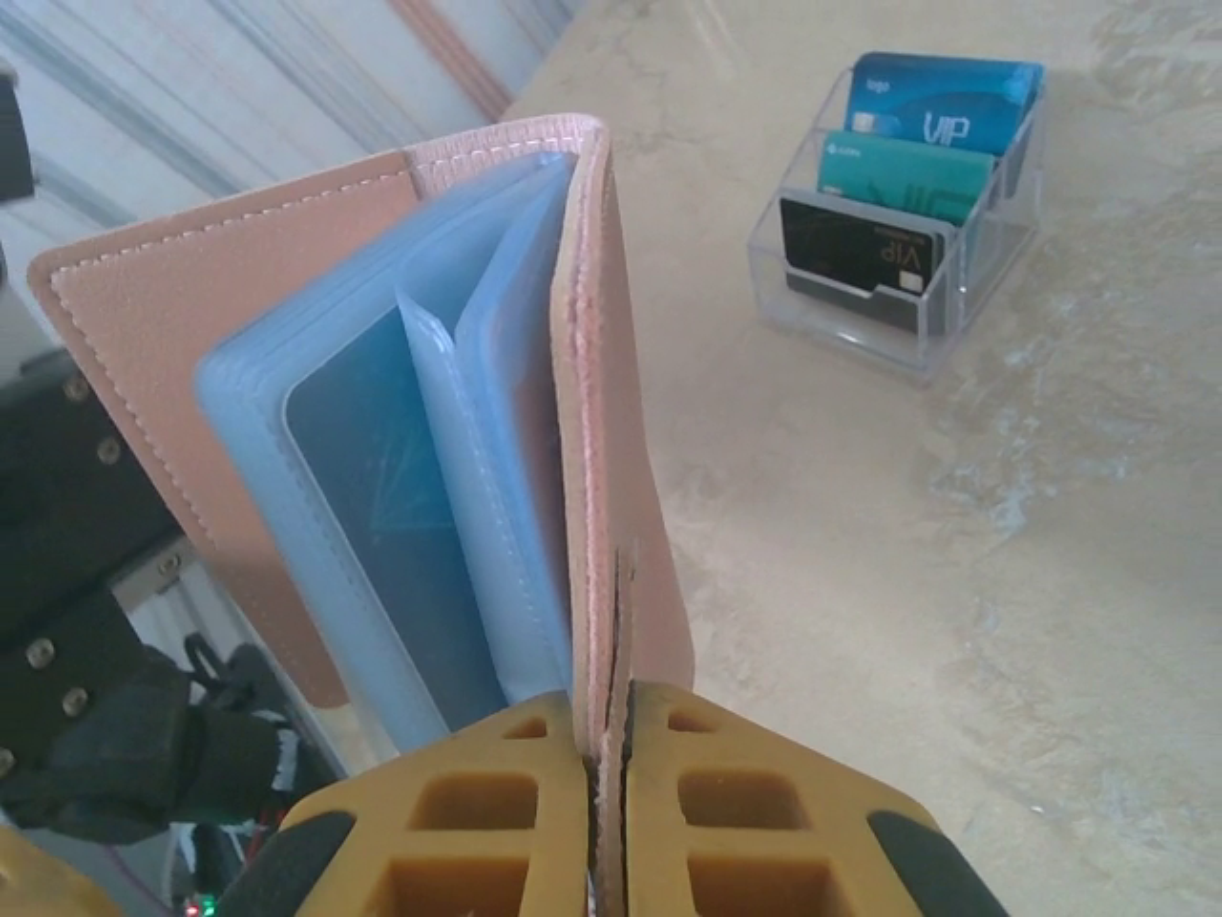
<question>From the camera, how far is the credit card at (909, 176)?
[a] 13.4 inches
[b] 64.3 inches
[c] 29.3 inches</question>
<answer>a</answer>
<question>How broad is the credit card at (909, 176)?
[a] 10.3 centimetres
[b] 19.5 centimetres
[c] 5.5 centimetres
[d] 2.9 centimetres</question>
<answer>d</answer>
